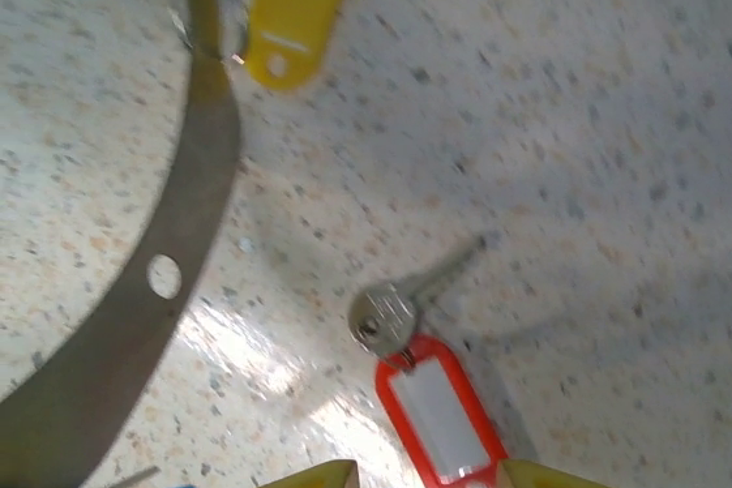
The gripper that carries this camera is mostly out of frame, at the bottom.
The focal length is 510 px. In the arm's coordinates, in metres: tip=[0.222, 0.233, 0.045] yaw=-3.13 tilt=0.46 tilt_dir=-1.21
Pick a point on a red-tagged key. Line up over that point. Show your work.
Red-tagged key: pixel (433, 407)
Where the gripper would land: (450, 431)
Error right in the image ~ -0.004 m
Error up in the image ~ 0.006 m
Image right, in the arm's axes = (cos(yaw), sin(yaw)) = (cos(-3.13), sin(-3.13)) = (-1.000, -0.012)
Image up, in the arm's axes = (-sin(yaw), cos(yaw)) = (0.012, -1.000)
Move = error right * image right + error up * image up = -0.004 * (-1.000, -0.012) + 0.006 * (0.012, -1.000) = (0.004, -0.006) m
Target = tip + move = (0.222, 0.233) + (0.004, -0.006) = (0.226, 0.227) m
Length of the move = sqrt(0.004**2 + (-0.006)**2) = 0.007 m
Lined up to begin with (within 0.02 m)? 0.007 < 0.02, so yes
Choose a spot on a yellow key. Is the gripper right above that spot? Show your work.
Yellow key: pixel (294, 9)
Where the gripper would land: (450, 431)
Error right in the image ~ -0.038 m
Error up in the image ~ 0.106 m
Image right, in the arm's axes = (cos(yaw), sin(yaw)) = (cos(-3.13), sin(-3.13)) = (-1.000, -0.012)
Image up, in the arm's axes = (-sin(yaw), cos(yaw)) = (0.012, -1.000)
Move = error right * image right + error up * image up = -0.038 * (-1.000, -0.012) + 0.106 * (0.012, -1.000) = (0.039, -0.106) m
Target = tip + move = (0.222, 0.233) + (0.039, -0.106) = (0.261, 0.127) m
Length of the move = sqrt(0.039**2 + (-0.106)**2) = 0.113 m
Lined up (within 0.02 m)? 0.113 >= 0.02, so no
